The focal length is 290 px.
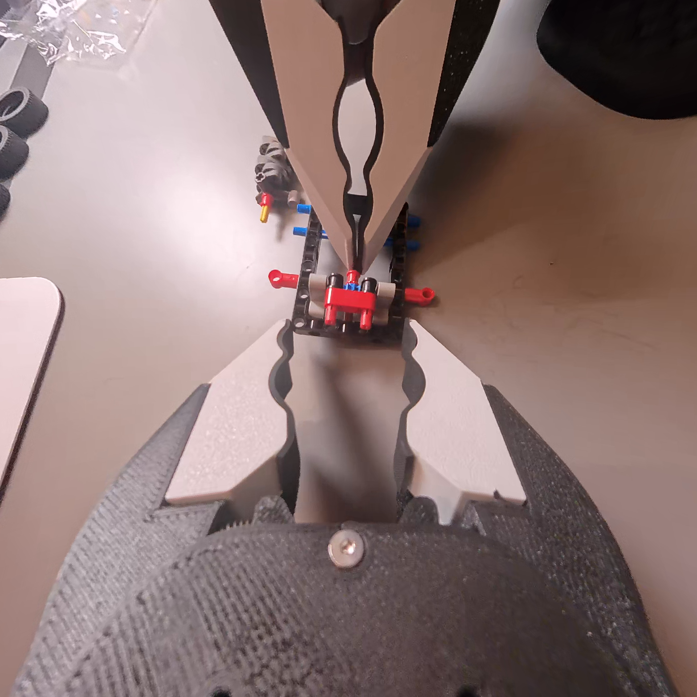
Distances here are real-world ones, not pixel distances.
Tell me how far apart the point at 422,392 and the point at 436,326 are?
7.6cm

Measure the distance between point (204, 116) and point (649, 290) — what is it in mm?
321

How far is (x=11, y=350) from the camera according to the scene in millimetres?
197

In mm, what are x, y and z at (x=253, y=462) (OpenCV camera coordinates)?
(-22, 27, 68)

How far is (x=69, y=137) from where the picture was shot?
0.840ft

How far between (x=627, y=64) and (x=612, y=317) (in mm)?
147

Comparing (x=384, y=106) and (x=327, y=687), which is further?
(x=384, y=106)

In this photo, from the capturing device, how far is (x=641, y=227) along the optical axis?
15.3 cm

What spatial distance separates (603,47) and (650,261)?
0.430 feet

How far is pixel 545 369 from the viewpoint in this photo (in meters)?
0.143

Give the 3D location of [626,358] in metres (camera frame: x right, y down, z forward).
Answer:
(0.131, 0.005, 0.138)

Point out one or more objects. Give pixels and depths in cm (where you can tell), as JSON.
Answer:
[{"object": "clear plastic bag", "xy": [68, 34]}, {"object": "red-yellow pin", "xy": [266, 202], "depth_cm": 18.2}, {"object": "red beam", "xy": [350, 298], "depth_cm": 13.3}, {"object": "white board", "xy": [26, 358], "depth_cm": 19.3}]

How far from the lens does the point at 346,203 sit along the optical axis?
13.7 cm

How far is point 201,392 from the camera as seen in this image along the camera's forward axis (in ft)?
0.289

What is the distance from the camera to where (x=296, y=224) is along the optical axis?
191mm

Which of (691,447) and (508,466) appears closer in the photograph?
(508,466)

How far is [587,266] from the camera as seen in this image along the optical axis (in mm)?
153

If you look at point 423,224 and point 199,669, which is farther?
point 423,224
